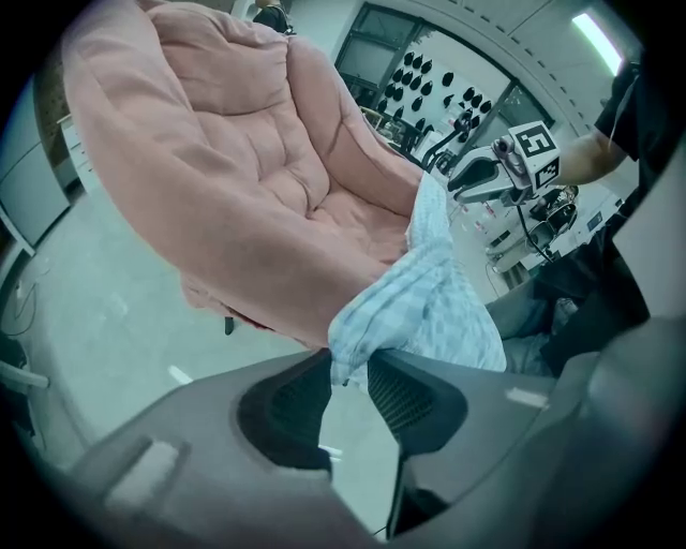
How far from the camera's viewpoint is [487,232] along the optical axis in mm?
2190

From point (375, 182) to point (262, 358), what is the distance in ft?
2.359

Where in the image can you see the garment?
(429, 301)

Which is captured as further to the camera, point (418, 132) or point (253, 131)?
point (418, 132)

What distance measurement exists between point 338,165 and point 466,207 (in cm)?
273.2

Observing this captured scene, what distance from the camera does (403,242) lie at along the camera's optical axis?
0.506 meters

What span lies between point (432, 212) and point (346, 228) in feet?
0.824

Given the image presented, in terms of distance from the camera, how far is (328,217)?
0.478m

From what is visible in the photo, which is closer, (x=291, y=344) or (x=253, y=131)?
(x=253, y=131)

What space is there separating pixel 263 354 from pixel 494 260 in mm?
3160

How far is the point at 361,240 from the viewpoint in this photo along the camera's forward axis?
50.0 cm

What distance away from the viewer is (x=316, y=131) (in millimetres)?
382

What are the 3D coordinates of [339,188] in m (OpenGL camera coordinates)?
(-0.020, 0.270, -0.506)

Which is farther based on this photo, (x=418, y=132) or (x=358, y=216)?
(x=418, y=132)

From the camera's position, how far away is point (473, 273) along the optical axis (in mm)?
1551

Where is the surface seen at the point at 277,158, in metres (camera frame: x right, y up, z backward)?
(-0.157, 0.255, -0.312)

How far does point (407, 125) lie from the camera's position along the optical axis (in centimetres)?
103.4

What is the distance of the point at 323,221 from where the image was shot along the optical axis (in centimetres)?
46.5
